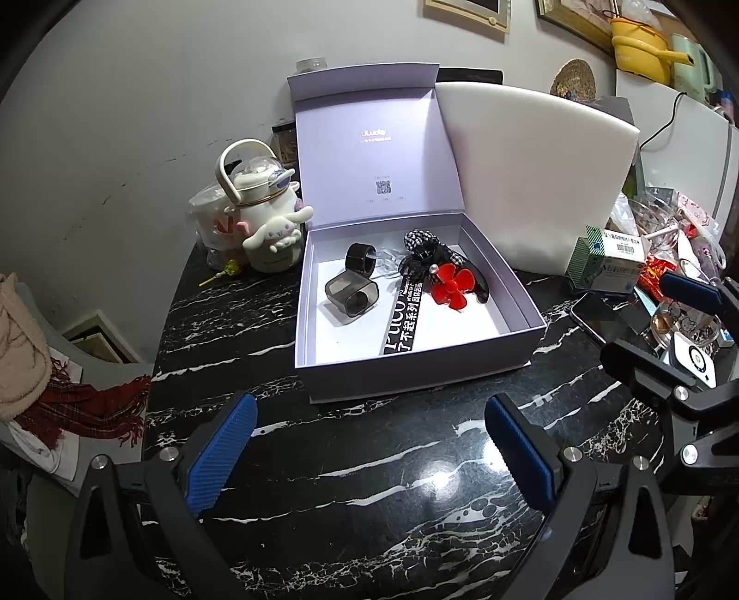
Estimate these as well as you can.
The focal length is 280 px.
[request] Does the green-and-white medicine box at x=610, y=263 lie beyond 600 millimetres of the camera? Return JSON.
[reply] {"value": false}
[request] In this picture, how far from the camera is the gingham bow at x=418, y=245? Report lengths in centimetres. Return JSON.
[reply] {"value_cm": 32}
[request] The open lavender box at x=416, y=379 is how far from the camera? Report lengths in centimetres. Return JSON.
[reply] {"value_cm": 24}
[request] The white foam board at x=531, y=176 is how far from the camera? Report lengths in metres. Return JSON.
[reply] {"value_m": 0.28}
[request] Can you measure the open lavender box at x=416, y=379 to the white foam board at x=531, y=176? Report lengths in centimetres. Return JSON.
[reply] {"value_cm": 28}
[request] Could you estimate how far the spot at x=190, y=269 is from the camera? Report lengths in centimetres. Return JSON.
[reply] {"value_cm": 45}
